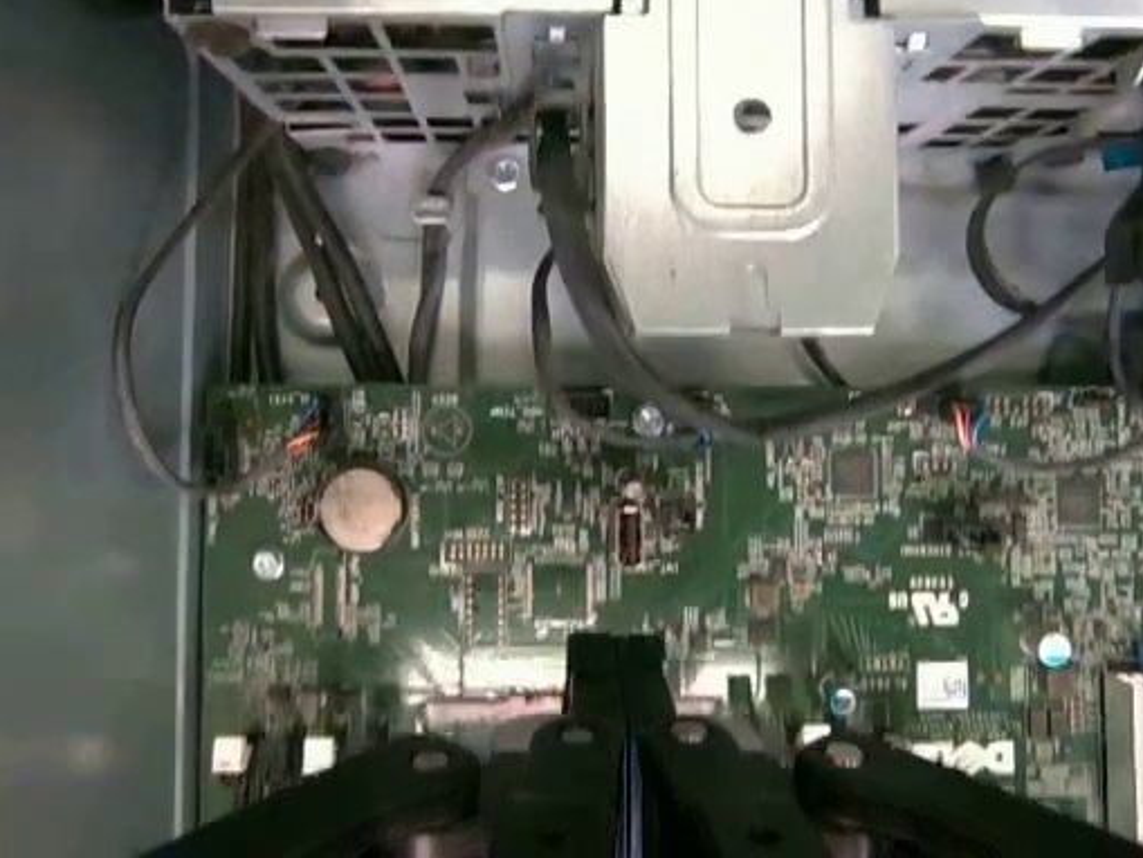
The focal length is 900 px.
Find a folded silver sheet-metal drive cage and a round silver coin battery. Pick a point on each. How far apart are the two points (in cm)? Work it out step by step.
Folded silver sheet-metal drive cage: at (751, 117), depth ≈ 14.6 cm
Round silver coin battery: at (362, 504), depth ≈ 21.6 cm
Gap across the image ≈ 11.1 cm
Depth gap = 21.6 − 14.6 = 7.0 cm
Straight-line distance = √(gap across the image² + depth gap²) = √(11.1² + 7.0²) = 13.1 cm
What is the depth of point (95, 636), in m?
0.173
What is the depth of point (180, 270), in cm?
21.1
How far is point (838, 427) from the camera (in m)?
0.220
